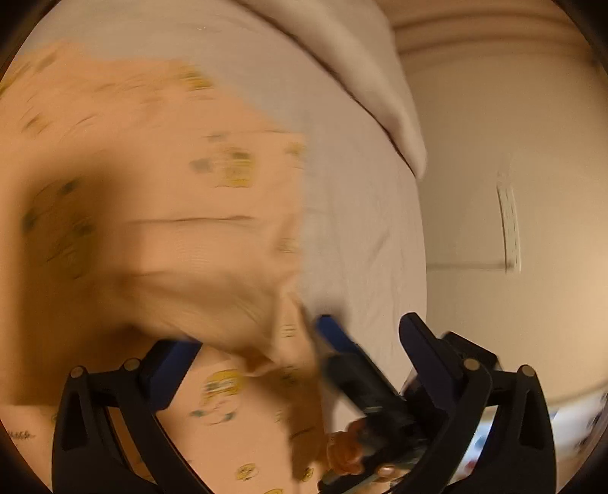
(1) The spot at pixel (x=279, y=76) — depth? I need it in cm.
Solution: 22.4 cm.
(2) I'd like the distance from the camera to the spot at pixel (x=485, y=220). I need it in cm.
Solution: 71.1 cm.
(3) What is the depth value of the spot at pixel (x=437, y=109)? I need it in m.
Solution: 0.715 m.
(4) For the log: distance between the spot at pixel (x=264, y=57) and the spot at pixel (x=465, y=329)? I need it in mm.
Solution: 1181 mm.
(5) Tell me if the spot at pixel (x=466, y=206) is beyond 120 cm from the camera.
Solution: No.
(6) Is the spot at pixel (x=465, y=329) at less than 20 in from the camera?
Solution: No.
